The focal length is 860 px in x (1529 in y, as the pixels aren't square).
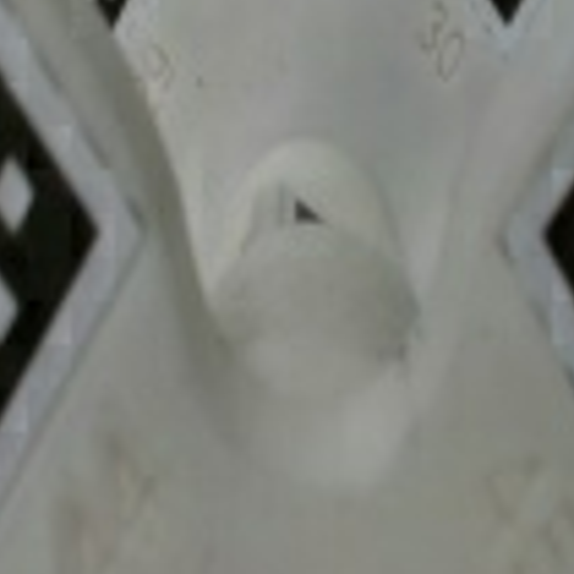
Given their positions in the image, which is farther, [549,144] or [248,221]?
[248,221]

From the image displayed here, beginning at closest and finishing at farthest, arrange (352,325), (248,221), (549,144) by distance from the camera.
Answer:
(549,144) < (352,325) < (248,221)

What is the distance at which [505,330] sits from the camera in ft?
0.238

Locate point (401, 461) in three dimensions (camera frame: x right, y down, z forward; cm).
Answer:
(1.0, 0.9, 7.4)

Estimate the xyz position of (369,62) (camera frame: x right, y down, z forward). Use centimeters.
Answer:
(1.7, -2.6, 17.7)

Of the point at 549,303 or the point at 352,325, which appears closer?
the point at 549,303

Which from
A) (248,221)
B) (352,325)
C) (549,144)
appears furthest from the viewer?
(248,221)

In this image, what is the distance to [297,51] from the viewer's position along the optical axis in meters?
0.177

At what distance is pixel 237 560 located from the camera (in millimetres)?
75

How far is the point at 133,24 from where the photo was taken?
17.7 centimetres

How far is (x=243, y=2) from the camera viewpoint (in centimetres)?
17.6

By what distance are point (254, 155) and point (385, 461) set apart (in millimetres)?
109

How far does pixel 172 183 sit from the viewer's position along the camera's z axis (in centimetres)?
7.7

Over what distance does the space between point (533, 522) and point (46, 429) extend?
0.139 ft

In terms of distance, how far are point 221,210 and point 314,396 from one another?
0.099 metres

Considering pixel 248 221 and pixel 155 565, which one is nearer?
pixel 155 565

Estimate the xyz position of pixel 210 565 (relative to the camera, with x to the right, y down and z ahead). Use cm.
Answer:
(-0.7, 1.4, 7.6)

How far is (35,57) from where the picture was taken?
71 millimetres

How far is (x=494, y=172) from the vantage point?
0.236 ft

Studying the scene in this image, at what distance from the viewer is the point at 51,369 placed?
7.4 cm

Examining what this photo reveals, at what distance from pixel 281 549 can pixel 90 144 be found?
2.5cm
